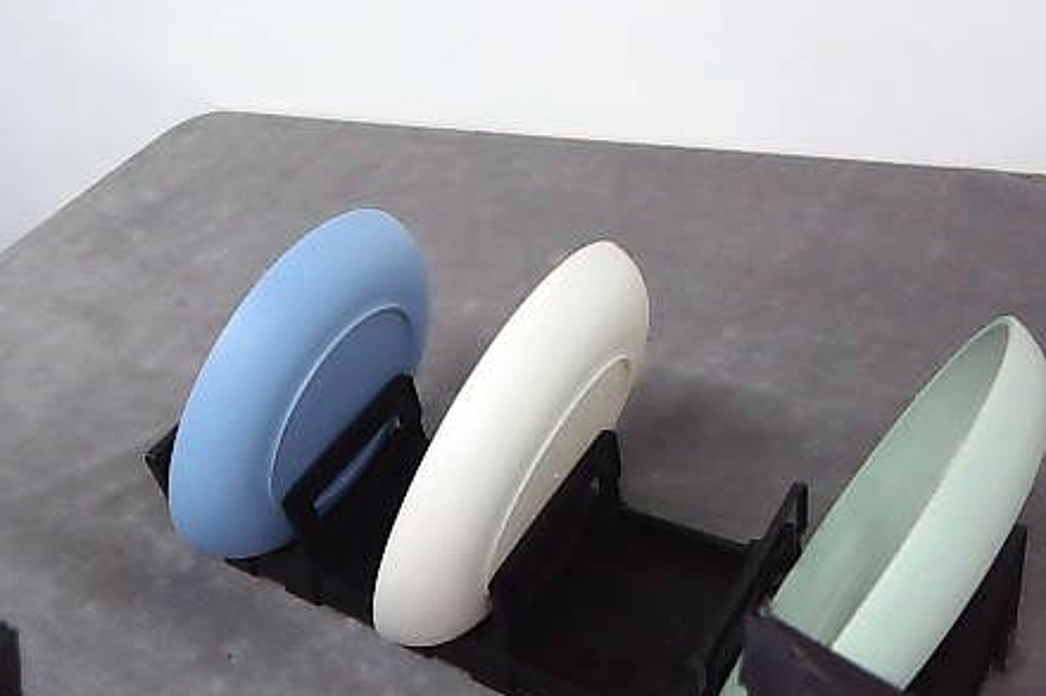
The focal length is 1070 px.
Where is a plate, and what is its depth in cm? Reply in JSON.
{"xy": [547, 388], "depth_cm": 41.0}
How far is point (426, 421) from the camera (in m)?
0.672
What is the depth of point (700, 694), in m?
0.450
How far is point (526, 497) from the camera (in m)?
0.450
